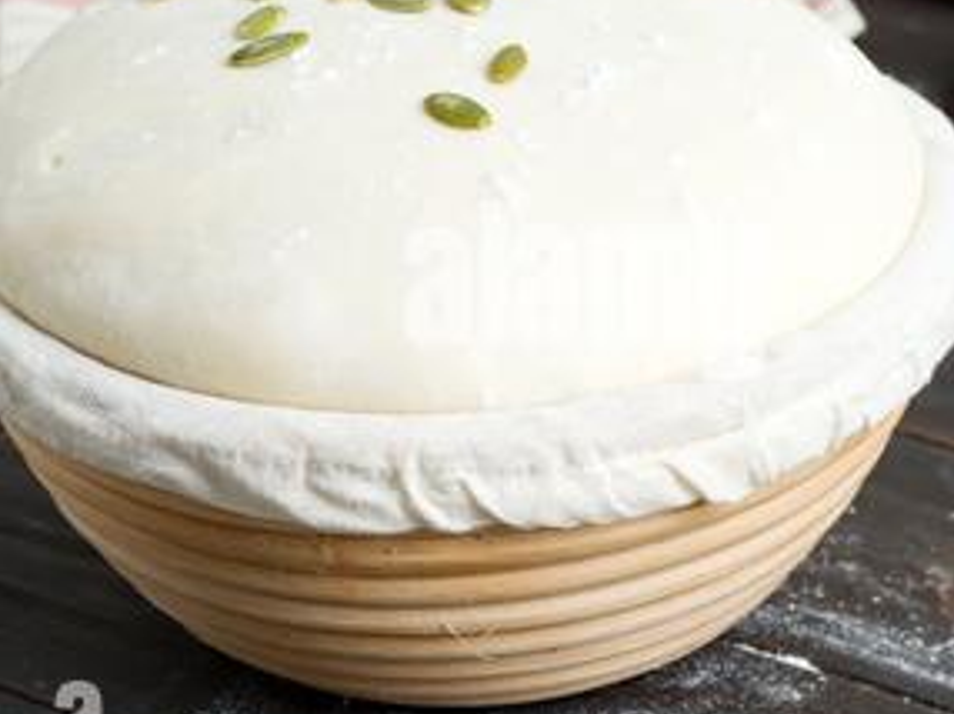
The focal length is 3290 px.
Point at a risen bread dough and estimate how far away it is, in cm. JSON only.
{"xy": [431, 221], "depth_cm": 67.2}
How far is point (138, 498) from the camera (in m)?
0.69
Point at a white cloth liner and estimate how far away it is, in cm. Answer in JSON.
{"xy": [482, 452], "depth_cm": 65.8}
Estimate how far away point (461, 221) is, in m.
0.67
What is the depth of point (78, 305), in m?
0.68
